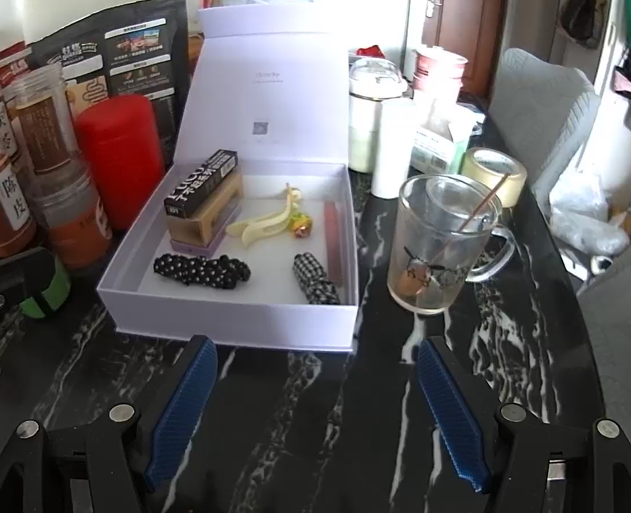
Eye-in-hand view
Roughly how far is pixel (x=229, y=284) from the checked scrunchie @ (x=315, y=285) in the actual scene?
About 8.5 centimetres.

How far into the scene is the polka-dot scrunchie @ (x=202, y=267), counting from the camera?
Roughly 33.0 centimetres from the viewpoint.

What's the straight distance from pixel (x=253, y=376) over to the pink stick @ (x=332, y=238)?
17.9 centimetres

Depth difference? the red canister @ (x=118, y=157) vs. pixel (x=55, y=81).
The red canister @ (x=118, y=157) is 9.9 centimetres farther back.

Which is closer: the open lilac gift box @ (x=233, y=324), the small flower clip @ (x=300, y=224)?
It's the open lilac gift box.

Find the distance between the checked scrunchie @ (x=315, y=285) and the camera.
Depth: 31.1 centimetres.

Pixel (x=55, y=81) to the red canister @ (x=118, y=157), how far?
approx 11.8 centimetres

